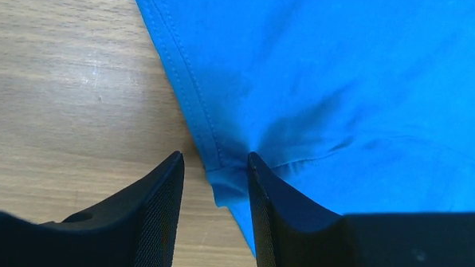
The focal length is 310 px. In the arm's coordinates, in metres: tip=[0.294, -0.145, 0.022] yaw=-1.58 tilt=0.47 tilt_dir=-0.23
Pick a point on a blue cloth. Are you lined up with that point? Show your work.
Blue cloth: pixel (317, 48)
Where the gripper would land: (212, 153)
Error right in the picture ≈ 0.048 m
Error up in the picture ≈ 0.050 m
Picture right, in the arm's axes = (cos(yaw), sin(yaw)) = (cos(-1.58), sin(-1.58)) = (-0.009, -1.000)
Picture up, in the arm's axes = (-sin(yaw), cos(yaw)) = (1.000, -0.009)
Move = error right × picture right + error up × picture up = 0.048 × (-0.009, -1.000) + 0.050 × (1.000, -0.009) = (0.050, -0.048) m
New position = tip + move = (0.294, -0.145) + (0.050, -0.048) = (0.344, -0.193) m
Length of the move = √(0.050² + (-0.048)²) = 0.069 m
Lined up (within 0.02 m)? 0.069 ≥ 0.02, so no
